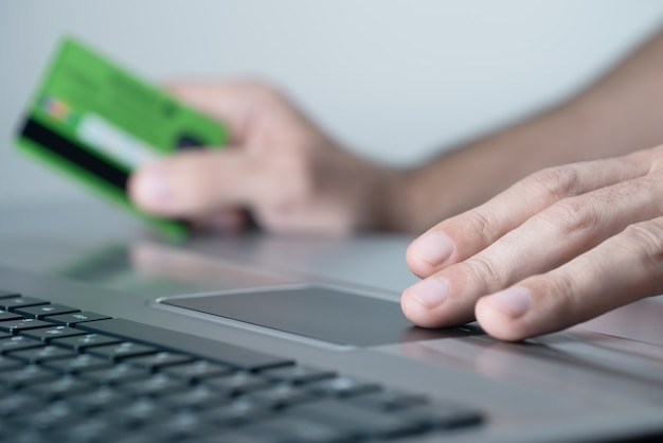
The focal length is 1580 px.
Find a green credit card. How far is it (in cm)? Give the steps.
Position in the image: (109, 125)
Edges: (37, 89), (217, 146)
Size in the image = √((217 - 37)² + (146 - 89)²) = 189 px
Real size ≈ 7.8 cm
Depth = focal length × real size / size in the image = 1580 × 7.8 / 189 = 65.2 cm
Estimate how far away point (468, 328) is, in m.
0.432
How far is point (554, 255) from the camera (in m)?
0.454
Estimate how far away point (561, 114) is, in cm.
75.7
